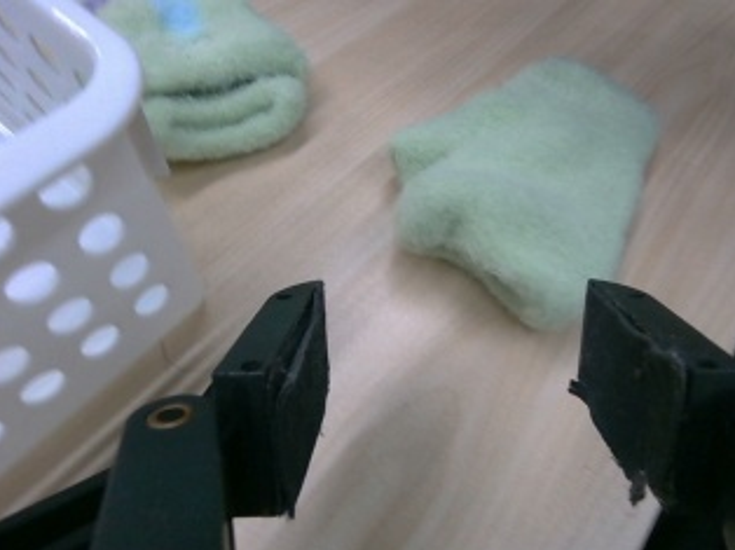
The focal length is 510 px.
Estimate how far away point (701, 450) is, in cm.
7.1
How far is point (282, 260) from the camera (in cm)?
16.3
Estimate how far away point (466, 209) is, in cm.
14.6
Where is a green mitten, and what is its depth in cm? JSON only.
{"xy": [520, 169], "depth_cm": 16.1}
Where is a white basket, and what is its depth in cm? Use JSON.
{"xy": [59, 286], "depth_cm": 10.0}
